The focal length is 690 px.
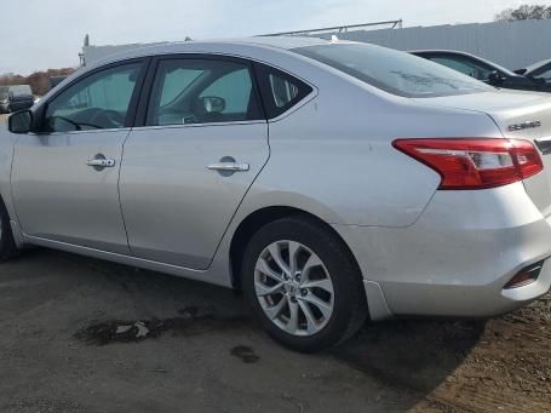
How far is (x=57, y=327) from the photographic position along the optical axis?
13.7ft

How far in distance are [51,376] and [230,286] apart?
3.49 ft

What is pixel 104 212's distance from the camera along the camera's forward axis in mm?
4400

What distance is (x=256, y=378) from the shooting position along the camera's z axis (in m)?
3.45

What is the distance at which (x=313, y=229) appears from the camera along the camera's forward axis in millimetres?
3403

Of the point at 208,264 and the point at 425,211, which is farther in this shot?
the point at 208,264

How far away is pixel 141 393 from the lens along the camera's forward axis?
335cm

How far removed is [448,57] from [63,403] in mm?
7973

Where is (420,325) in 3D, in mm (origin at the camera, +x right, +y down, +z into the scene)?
(828, 676, 3954)

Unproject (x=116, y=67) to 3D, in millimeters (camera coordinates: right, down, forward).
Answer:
(-1059, -929, 4525)

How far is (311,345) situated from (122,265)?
2199mm

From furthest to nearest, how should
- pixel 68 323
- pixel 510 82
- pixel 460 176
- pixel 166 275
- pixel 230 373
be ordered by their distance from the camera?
pixel 510 82 > pixel 166 275 > pixel 68 323 > pixel 230 373 > pixel 460 176

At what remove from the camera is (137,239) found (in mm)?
4254

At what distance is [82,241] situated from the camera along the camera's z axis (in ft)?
15.3

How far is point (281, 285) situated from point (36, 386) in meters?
1.33

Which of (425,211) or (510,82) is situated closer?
(425,211)

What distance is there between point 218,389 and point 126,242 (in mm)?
1352

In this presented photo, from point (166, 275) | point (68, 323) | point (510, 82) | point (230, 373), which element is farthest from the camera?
point (510, 82)

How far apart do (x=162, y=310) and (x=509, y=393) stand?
2164 mm

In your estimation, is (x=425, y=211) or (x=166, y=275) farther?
(x=166, y=275)

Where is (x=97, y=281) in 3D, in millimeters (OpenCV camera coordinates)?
(-1293, 544, 4972)

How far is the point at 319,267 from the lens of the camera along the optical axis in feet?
11.4

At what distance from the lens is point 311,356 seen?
3.62 meters
